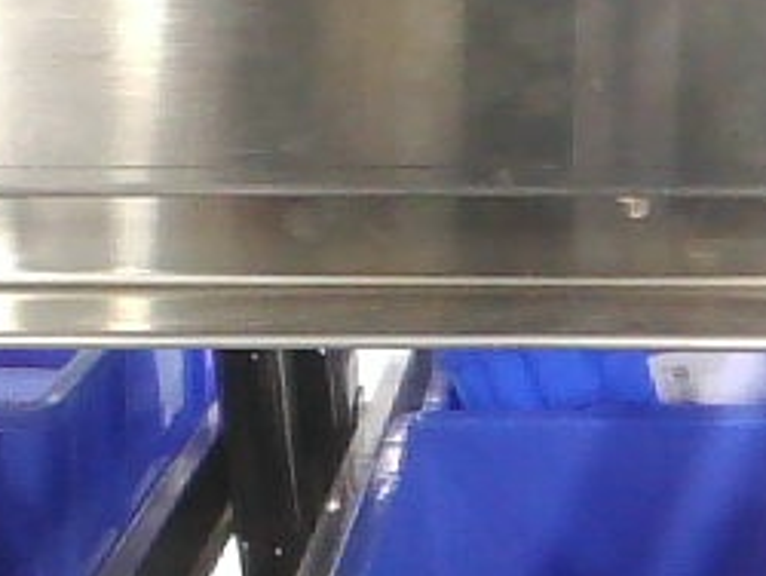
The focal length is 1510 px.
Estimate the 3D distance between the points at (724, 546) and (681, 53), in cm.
67.4
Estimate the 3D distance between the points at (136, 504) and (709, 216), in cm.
88.6
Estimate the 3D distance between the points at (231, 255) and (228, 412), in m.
0.982
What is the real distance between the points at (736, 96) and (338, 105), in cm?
7.2
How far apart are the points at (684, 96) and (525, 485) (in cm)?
66.3
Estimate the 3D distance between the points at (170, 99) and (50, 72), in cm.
2.2
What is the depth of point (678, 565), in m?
0.902
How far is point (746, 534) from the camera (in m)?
0.891
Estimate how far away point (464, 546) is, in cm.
90.8
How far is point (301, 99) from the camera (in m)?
0.272
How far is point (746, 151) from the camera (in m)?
0.271
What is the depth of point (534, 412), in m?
0.923
